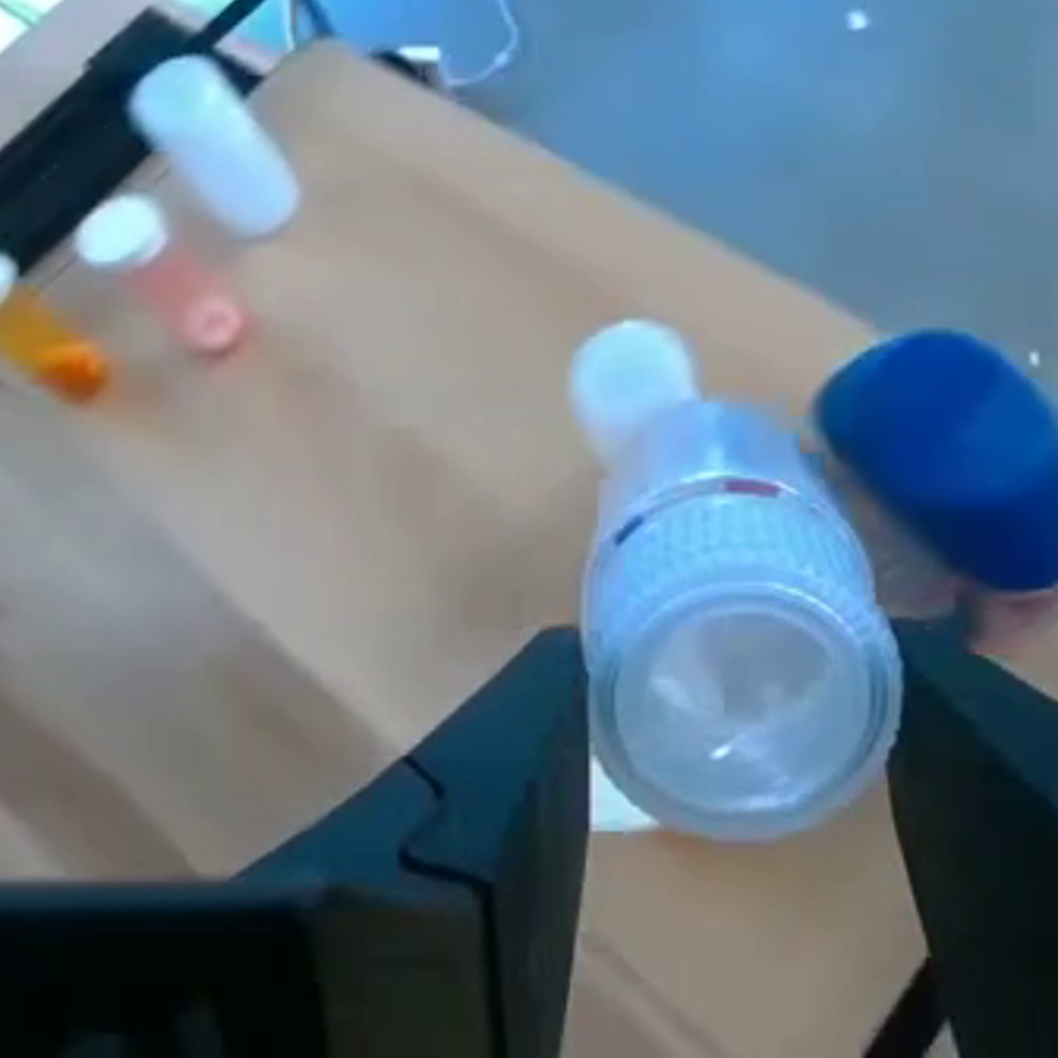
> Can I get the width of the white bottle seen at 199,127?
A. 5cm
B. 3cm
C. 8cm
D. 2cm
B
